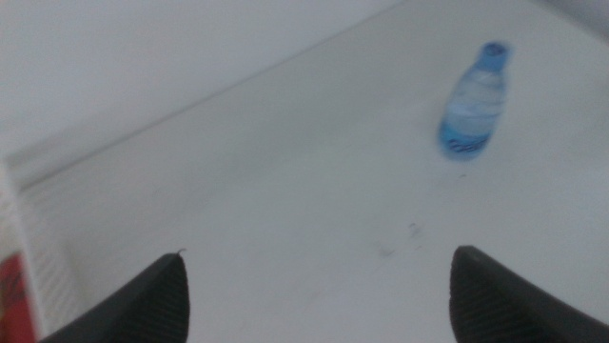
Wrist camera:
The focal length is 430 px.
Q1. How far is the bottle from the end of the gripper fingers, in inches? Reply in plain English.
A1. The bottle is 17.0 inches away.

